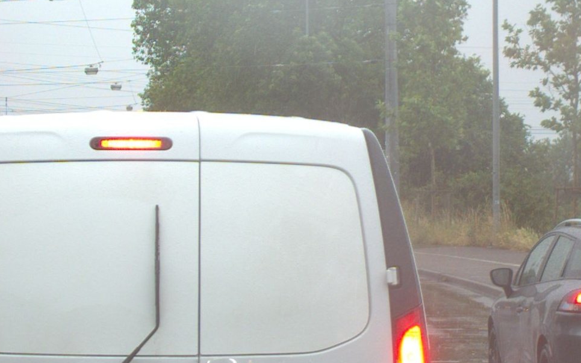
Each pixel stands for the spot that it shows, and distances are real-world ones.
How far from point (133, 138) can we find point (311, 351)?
30.8 inches

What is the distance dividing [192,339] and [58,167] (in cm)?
62

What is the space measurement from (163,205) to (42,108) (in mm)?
436

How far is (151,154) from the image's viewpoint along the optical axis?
19.3ft

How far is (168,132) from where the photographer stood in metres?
5.88

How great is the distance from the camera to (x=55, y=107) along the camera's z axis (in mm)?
5750

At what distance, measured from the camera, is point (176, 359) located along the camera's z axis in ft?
18.9

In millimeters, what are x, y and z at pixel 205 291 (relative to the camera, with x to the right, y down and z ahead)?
(-239, 307, 5784)

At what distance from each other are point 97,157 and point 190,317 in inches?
20.7

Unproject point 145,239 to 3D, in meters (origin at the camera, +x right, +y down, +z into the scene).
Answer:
(-0.41, 0.16, 5.79)

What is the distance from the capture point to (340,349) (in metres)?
5.76

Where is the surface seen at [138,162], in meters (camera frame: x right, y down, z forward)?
(-0.47, -0.06, 6.40)

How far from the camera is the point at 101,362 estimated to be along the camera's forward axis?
575 cm

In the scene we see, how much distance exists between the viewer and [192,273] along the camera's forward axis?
18.9 ft

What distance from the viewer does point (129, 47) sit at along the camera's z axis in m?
5.72

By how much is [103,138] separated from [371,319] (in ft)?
3.00

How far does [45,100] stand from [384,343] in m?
1.17

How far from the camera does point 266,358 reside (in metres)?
5.77
